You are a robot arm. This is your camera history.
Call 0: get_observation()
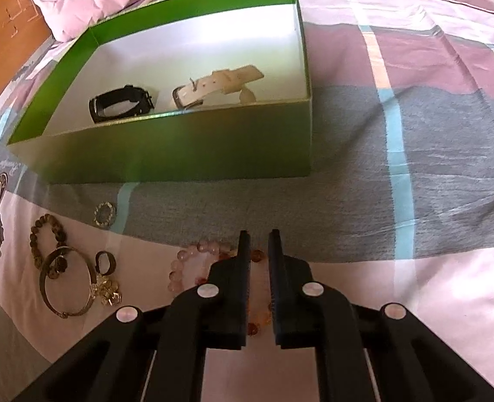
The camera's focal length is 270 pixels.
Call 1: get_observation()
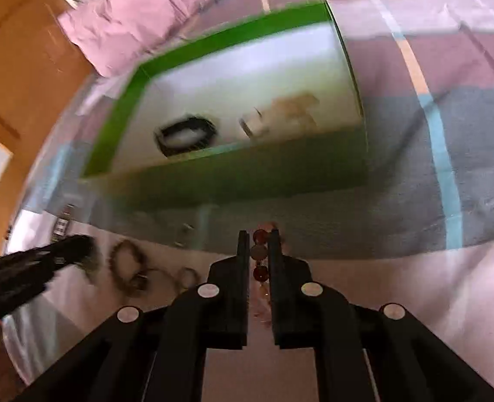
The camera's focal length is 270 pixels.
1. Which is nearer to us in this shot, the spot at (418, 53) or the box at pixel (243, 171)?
The box at pixel (243, 171).
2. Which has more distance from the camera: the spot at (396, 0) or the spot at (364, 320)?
The spot at (396, 0).
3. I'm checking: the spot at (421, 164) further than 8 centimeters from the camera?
Yes.
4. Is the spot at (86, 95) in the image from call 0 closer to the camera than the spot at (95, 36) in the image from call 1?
Yes.
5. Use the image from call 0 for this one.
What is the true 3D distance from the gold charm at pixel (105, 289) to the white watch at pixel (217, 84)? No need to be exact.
16 centimeters.
